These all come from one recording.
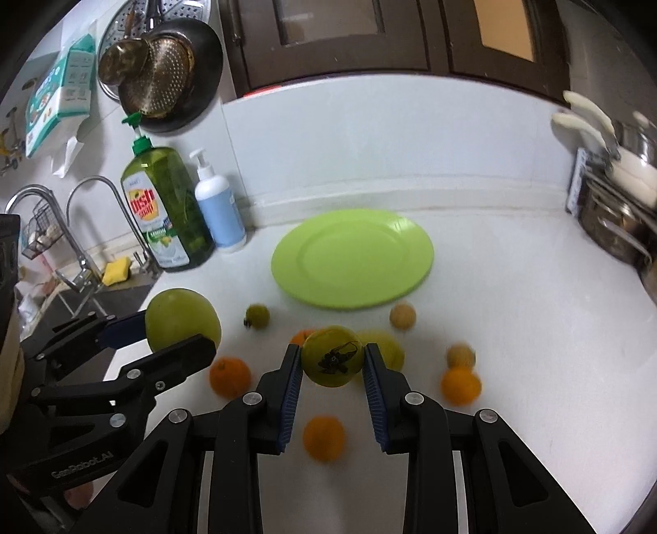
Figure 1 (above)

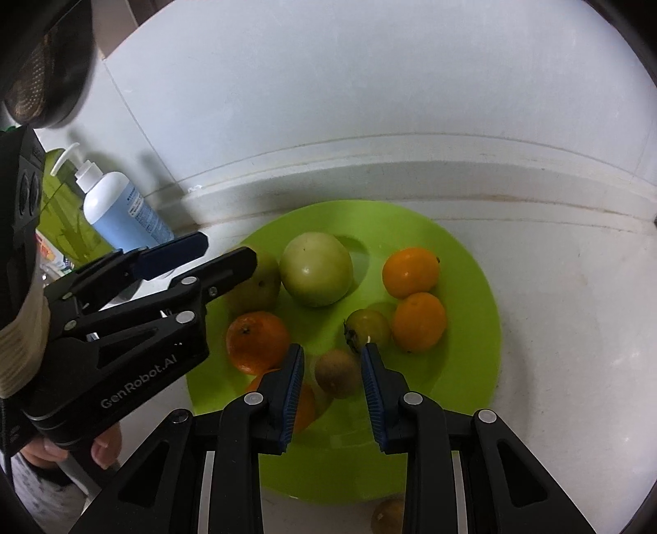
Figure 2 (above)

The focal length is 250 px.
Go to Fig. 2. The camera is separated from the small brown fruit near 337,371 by 130 millimeters.
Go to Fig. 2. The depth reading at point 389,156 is 198 millimeters.
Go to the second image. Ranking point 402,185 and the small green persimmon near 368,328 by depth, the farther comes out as point 402,185.
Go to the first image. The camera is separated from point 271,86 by 351 millimeters.
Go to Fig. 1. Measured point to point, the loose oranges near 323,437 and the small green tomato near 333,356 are 97 millimeters apart.
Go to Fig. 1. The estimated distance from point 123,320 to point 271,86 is 447 millimeters.
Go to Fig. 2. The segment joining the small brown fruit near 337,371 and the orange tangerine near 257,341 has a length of 50 millimeters.
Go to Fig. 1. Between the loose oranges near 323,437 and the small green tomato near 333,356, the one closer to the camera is the small green tomato.
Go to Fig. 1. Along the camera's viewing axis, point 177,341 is 114 millimeters out.
